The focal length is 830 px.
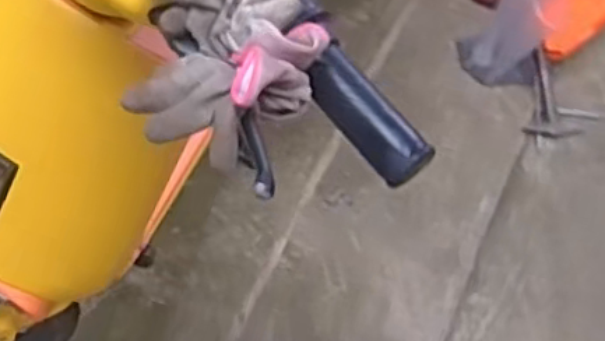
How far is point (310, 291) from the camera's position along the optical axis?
1449 mm

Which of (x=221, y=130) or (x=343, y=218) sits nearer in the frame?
(x=221, y=130)

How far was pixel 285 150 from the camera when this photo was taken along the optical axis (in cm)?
156.0

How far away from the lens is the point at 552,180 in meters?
1.61

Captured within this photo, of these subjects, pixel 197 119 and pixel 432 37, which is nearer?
pixel 197 119

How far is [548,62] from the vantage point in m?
1.63

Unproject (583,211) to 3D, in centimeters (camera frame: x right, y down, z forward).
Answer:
(49.4, 7.4, 154.9)

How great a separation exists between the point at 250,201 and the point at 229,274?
179 millimetres

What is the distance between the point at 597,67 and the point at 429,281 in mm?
610

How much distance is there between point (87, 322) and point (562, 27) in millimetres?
1039

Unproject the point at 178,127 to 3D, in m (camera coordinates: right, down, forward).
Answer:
(-0.078, -0.027, 0.514)

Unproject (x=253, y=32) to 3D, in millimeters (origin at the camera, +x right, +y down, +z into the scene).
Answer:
(-31, -84, 508)

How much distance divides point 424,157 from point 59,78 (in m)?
0.34

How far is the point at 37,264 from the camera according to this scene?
83.1cm

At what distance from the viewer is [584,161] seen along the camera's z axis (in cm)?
159.2

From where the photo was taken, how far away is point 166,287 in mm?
1433

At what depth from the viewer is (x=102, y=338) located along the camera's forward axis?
1391 mm

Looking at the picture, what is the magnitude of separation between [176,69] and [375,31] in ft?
3.94

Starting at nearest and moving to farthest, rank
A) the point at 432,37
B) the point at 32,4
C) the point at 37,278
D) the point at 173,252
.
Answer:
the point at 32,4 → the point at 37,278 → the point at 173,252 → the point at 432,37

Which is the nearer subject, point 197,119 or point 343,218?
point 197,119

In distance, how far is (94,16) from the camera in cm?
66.9

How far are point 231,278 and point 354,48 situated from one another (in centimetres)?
54.2

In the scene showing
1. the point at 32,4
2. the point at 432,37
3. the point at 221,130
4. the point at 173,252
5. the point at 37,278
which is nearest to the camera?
the point at 221,130
